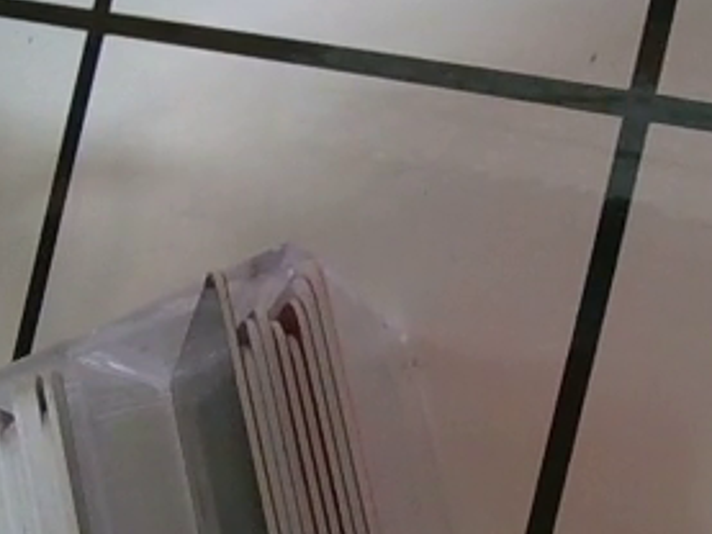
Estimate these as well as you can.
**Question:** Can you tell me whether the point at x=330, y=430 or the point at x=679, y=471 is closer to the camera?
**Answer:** point at x=330, y=430

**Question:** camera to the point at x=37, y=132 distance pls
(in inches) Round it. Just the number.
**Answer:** 8

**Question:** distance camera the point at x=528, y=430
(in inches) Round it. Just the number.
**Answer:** 6

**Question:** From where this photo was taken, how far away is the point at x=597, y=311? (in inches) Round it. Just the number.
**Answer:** 6

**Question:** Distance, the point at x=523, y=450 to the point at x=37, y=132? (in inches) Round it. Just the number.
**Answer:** 4

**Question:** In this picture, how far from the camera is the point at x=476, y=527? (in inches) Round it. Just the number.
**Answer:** 6

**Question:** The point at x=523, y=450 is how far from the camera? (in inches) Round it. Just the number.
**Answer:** 6

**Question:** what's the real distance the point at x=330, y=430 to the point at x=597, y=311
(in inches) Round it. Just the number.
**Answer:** 3

